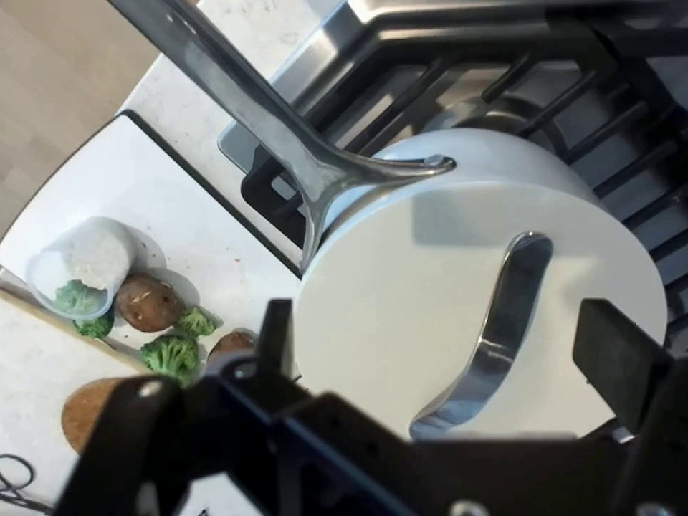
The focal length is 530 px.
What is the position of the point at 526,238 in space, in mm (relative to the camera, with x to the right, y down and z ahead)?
(88, -10, 255)

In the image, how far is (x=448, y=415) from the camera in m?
0.30

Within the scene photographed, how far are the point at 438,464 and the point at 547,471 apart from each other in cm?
2.2

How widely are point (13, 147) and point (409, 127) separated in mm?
1500

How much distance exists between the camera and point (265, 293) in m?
0.48

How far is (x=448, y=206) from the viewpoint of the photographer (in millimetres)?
248

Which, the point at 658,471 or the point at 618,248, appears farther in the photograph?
the point at 618,248

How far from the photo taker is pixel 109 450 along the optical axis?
89 millimetres

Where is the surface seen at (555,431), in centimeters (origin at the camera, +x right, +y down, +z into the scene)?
(12.7, 10.4, 31.8)

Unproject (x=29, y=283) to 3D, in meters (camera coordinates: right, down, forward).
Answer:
(-0.294, 0.024, 0.486)

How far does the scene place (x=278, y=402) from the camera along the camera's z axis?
0.10 m

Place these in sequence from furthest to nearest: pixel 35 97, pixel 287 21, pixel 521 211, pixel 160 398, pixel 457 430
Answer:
pixel 35 97, pixel 287 21, pixel 457 430, pixel 521 211, pixel 160 398

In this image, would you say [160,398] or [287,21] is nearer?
[160,398]

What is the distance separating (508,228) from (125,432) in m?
0.20

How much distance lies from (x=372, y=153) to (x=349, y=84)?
5.0 cm

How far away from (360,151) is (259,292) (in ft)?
0.57

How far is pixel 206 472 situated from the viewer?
0.12m

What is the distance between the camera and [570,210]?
9.85 inches

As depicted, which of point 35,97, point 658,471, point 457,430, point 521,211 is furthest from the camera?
point 35,97

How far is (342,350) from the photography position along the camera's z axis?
0.966 feet

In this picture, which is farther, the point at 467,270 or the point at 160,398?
the point at 467,270

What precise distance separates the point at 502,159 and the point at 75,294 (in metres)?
0.37

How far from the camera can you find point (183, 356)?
0.50 meters
